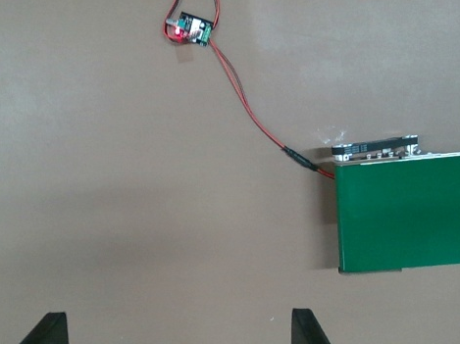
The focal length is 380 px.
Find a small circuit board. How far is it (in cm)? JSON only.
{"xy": [190, 28], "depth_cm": 53.3}
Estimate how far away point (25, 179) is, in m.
0.597
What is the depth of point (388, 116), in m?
0.548
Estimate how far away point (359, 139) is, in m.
0.556
